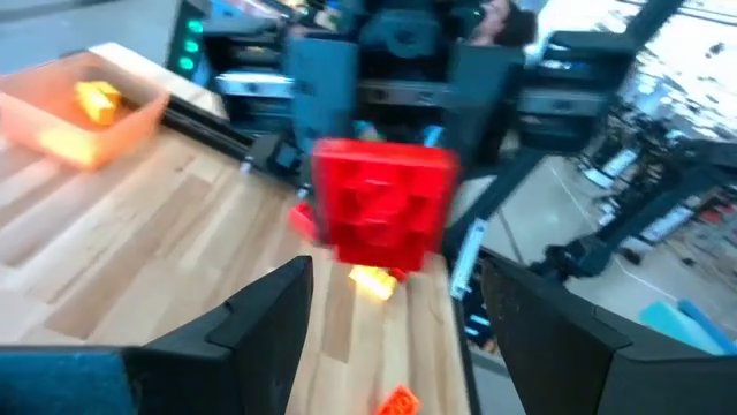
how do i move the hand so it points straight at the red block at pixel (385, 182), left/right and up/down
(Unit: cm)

left 0.6 centimetres / up 2.7 centimetres

